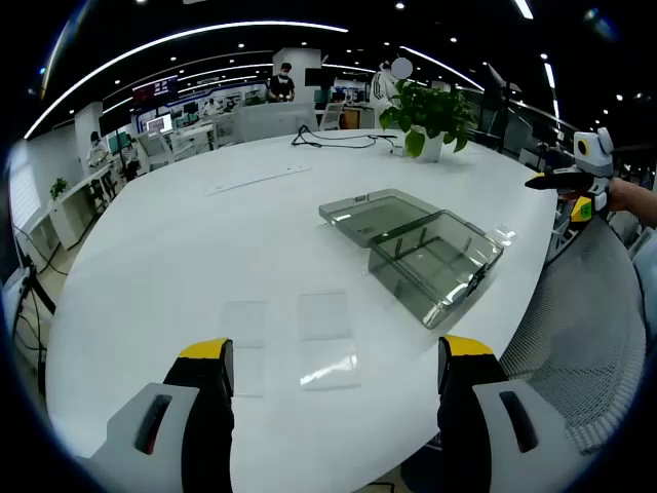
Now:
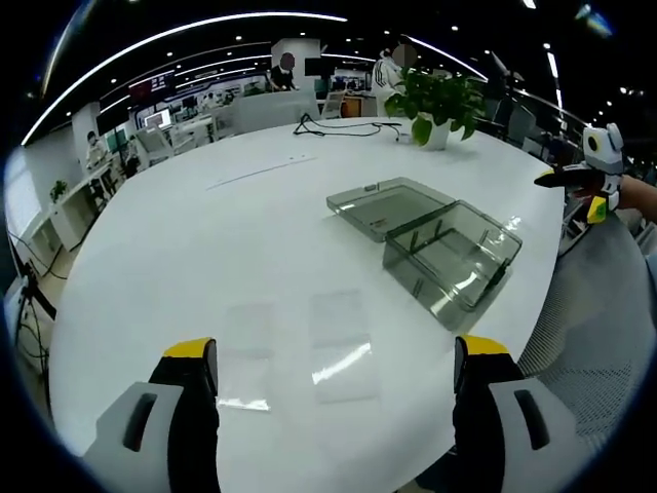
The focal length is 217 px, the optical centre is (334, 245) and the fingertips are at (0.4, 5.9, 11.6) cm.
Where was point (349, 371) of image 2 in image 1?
[334, 363]
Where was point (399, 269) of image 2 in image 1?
[383, 273]
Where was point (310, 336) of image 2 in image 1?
[298, 330]
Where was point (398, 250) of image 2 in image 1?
[383, 255]
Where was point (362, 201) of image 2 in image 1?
[353, 211]
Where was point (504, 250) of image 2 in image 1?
[486, 256]
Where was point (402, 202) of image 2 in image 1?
[390, 212]
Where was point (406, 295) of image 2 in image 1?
[389, 296]
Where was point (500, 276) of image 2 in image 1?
[479, 279]
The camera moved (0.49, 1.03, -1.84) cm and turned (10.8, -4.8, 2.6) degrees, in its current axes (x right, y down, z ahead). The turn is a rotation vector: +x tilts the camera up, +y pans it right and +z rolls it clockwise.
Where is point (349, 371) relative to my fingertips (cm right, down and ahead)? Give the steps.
In image 1: (334, 363)
Lens distortion: too large to triangulate
Estimated depth ≈ 15.4 cm
Right of the camera ≈ 1.3 cm
Down from the camera ≈ 10.2 cm
From the fingertips = (right, down, depth) - fingertips = (1.3, 10.2, 15.4) - (0.4, 5.9, 11.6) = (0.9, 4.3, 3.8) cm
Is that point where the fingertips would close? no
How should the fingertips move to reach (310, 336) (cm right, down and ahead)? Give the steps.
In image 1: (298, 330)
Lens distortion: too large to triangulate
Estimated depth ≈ 18.0 cm
Right of the camera ≈ -2.1 cm
Down from the camera ≈ 8.1 cm
From the fingertips = (right, down, depth) - fingertips = (-2.1, 8.1, 18.0) - (0.4, 5.9, 11.6) = (-2.5, 2.2, 6.4) cm
Is that point where the fingertips would close? no
